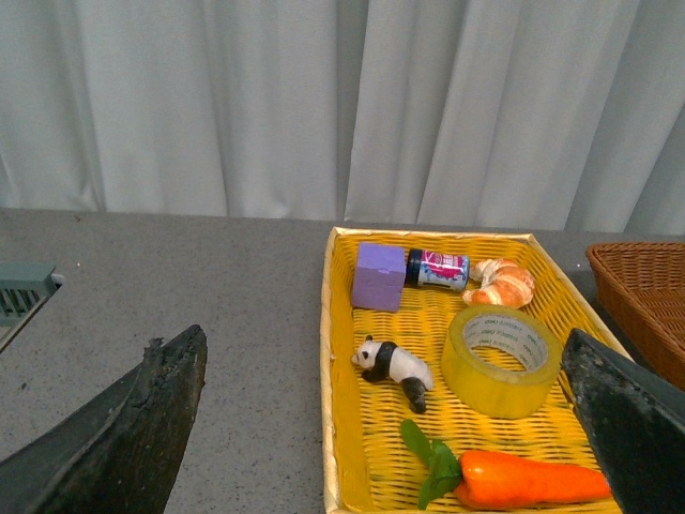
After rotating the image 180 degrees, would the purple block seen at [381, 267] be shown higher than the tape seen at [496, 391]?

No.

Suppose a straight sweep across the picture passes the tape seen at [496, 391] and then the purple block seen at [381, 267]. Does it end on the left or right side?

Left.

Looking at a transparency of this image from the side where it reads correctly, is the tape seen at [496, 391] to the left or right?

Right.

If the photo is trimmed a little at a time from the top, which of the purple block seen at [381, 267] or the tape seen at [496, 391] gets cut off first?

The purple block.

